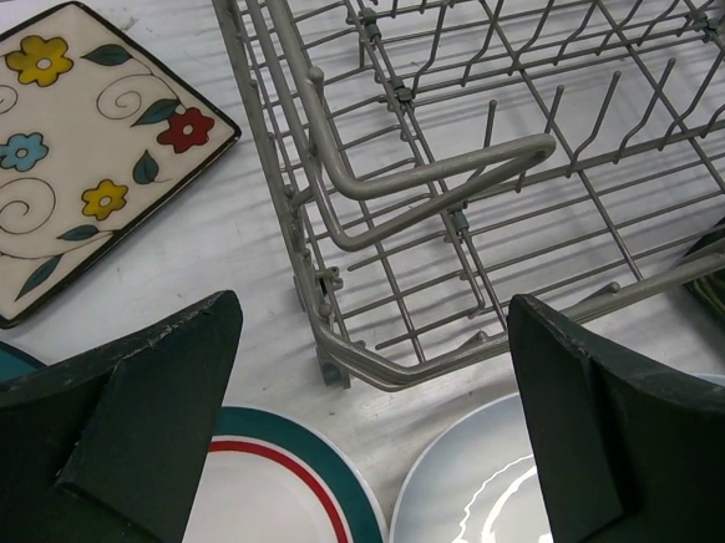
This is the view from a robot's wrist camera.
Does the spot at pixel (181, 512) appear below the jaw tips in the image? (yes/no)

Yes

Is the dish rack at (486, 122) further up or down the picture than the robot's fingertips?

Up

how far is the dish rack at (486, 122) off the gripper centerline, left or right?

Right by 86 mm

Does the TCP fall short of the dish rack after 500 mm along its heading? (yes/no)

No

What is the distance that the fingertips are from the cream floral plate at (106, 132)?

332 mm

